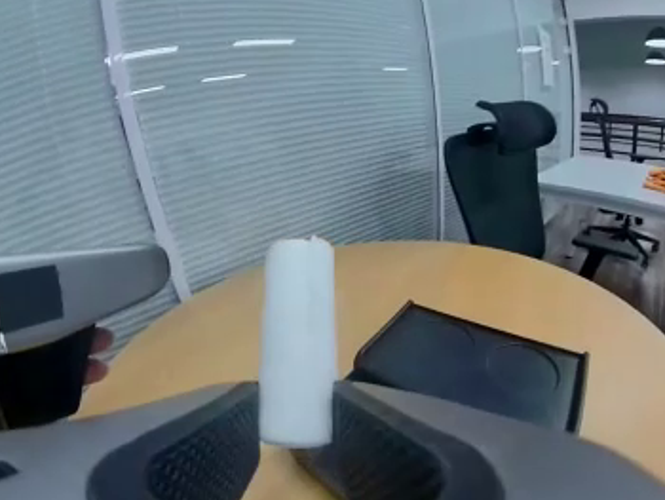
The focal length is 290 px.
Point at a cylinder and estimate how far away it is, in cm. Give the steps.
Position in the image: (299, 331)
Endpoints: (298, 238), (298, 447)
Span in the image = 447 - 238 = 209 px
Actual span ~ 9.0 cm
Depth = focal length * actual span / span in the image = 290 * 9.0 / 209 = 12.5 cm
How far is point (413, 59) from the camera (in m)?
0.937
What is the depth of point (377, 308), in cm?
52.5
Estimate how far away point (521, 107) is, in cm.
67.6
